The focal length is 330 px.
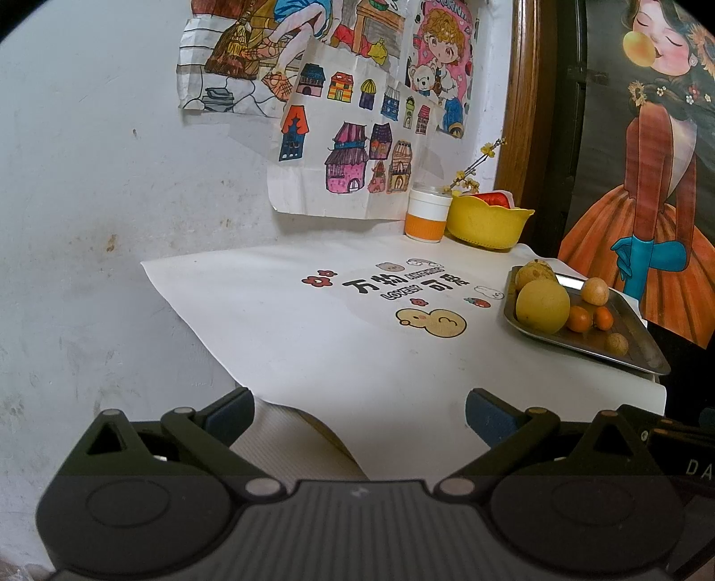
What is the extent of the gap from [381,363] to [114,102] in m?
0.364

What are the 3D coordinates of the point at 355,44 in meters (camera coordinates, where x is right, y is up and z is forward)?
(-0.006, 0.407, 0.387)

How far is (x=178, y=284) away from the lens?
28.4 centimetres

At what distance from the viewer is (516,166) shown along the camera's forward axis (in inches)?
27.50

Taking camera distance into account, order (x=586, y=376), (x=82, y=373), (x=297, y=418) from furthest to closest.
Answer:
(x=82, y=373) → (x=586, y=376) → (x=297, y=418)

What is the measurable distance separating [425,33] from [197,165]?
1.669ft

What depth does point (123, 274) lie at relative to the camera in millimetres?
303

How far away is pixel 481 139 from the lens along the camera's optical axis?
2.416 ft

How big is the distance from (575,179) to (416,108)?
1.884 feet

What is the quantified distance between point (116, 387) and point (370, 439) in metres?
0.365

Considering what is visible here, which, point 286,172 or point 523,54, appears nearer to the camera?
point 286,172

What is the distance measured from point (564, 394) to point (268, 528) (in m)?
0.236

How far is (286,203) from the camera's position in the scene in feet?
1.361

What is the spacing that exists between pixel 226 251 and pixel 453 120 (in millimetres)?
578

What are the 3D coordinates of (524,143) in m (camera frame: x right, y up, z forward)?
(0.405, 0.411, 0.667)

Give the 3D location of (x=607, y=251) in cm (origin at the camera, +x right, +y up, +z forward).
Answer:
(72.1, 17.1, 75.5)

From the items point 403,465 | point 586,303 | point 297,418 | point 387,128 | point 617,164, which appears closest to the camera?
point 403,465

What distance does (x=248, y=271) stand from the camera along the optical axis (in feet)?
1.111

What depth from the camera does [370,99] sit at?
44.1cm

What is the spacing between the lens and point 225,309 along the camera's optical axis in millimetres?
257

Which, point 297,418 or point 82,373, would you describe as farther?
point 82,373

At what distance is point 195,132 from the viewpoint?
11.92 inches
